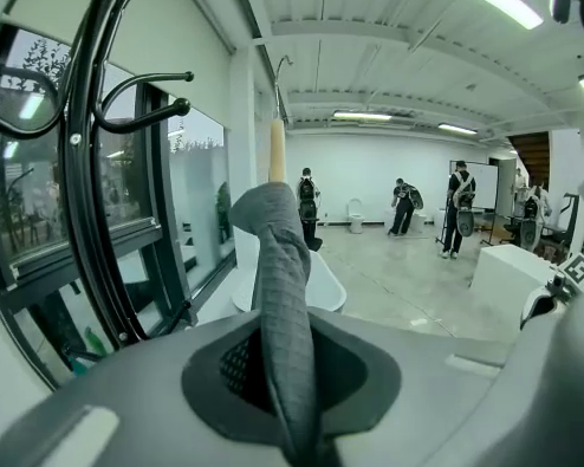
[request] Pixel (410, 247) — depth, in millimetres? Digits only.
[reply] 2963
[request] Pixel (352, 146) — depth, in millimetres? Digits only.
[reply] 3802
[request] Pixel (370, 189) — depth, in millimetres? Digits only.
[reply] 4065
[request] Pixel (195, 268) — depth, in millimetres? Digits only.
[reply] 1253
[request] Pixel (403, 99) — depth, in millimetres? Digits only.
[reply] 2427
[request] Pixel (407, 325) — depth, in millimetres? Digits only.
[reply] 1373
